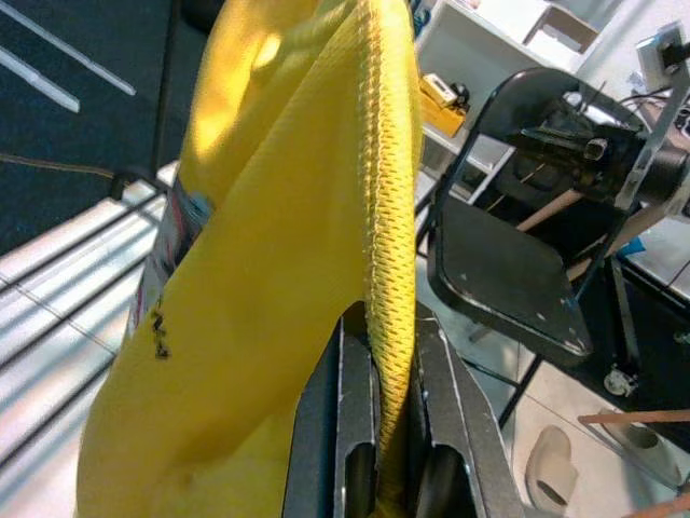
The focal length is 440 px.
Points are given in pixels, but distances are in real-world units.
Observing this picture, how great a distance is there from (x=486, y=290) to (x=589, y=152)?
1.673ft

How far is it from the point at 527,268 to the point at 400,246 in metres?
0.924

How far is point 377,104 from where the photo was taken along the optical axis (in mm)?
78

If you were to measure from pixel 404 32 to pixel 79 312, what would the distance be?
3.039 feet

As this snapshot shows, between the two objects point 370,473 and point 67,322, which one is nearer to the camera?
point 370,473

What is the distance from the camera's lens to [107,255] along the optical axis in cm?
93.4

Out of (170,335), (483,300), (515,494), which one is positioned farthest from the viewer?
(483,300)

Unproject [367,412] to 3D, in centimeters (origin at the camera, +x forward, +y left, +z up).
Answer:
(6.6, -0.3, -2.4)

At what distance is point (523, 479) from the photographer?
3.428 feet

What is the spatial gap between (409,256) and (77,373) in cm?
87.2

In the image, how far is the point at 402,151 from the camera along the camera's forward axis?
76 mm

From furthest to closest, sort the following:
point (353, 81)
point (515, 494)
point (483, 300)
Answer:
1. point (483, 300)
2. point (353, 81)
3. point (515, 494)

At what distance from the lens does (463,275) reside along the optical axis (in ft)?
2.693

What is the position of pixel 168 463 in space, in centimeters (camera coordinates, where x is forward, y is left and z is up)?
(17.2, 7.1, -8.2)

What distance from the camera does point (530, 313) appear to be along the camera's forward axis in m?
0.829

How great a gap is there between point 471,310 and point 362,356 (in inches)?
29.99

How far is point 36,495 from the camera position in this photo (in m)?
0.647

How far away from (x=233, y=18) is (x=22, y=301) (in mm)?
839

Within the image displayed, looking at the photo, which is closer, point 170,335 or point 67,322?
point 170,335

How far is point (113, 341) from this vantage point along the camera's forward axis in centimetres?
82.7

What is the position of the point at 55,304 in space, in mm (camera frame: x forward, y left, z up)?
(824, 552, -95)

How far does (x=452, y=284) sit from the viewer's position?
0.798m

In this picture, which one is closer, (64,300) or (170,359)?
(170,359)
